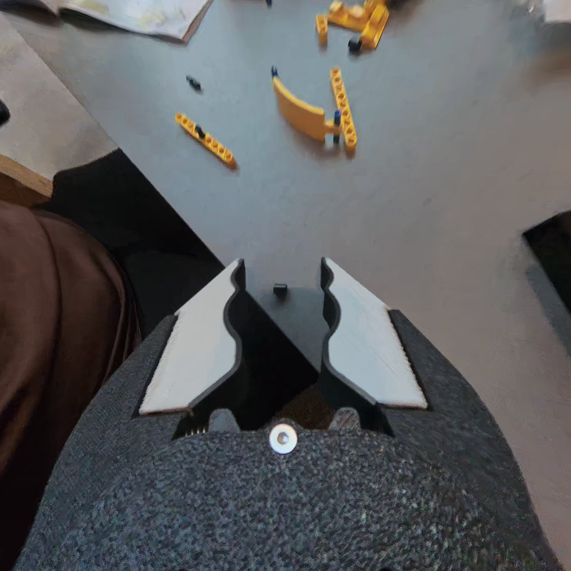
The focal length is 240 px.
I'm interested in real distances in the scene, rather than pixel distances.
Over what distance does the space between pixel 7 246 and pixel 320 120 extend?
0.293 metres

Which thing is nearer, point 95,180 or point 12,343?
point 12,343

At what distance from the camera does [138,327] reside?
0.278 m

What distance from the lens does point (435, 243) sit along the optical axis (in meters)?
0.155

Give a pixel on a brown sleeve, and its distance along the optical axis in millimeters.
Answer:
(55,340), 209 millimeters

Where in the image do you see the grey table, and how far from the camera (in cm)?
(401,216), 16.2 cm

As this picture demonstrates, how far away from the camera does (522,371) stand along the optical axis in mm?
132

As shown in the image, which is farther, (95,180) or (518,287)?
(95,180)

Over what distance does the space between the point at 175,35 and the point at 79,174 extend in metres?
0.261

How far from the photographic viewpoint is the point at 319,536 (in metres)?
0.039

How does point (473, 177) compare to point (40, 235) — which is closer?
point (473, 177)

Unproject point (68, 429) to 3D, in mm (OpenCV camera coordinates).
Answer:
(-200, 133, 221)

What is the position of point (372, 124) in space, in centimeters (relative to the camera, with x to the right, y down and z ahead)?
(6.5, -12.1, 18.0)

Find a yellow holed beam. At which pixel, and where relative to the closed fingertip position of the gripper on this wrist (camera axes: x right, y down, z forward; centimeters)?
(205,140), offset (-6.4, -10.3, 4.2)

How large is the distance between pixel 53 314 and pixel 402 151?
0.316m

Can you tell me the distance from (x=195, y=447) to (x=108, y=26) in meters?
0.408

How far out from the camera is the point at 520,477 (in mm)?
50

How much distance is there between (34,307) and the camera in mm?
205

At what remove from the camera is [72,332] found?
223 mm

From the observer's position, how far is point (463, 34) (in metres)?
0.182
